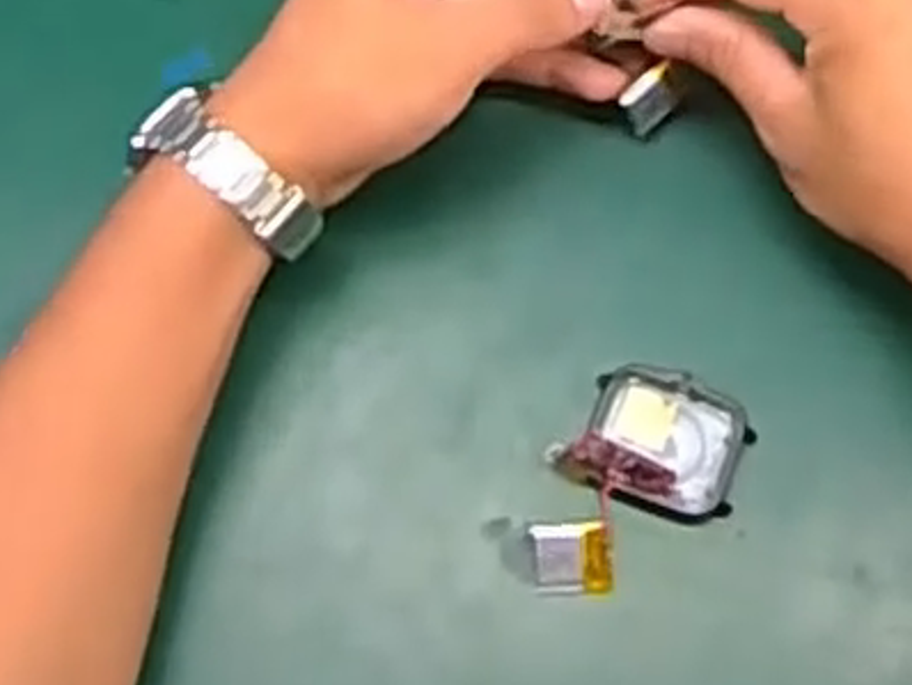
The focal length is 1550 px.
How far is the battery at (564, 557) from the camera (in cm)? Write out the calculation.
Edges: (529, 555), (612, 555)
True size ≈ 2.4 cm
Apparent size = 612 − 529 = 83 px
Distance from the camera = focal length × true size / apparent size = 1550 × 2.4 / 83 = 44.8 cm
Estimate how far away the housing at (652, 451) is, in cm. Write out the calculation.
Edges: (559, 443), (722, 512)
True size ≈ 5.2 cm
Apparent size = √((722 − 559)² + (512 − 443)²) = 177 px
Distance from the camera = focal length × true size / apparent size = 1550 × 5.2 / 177 = 45.5 cm
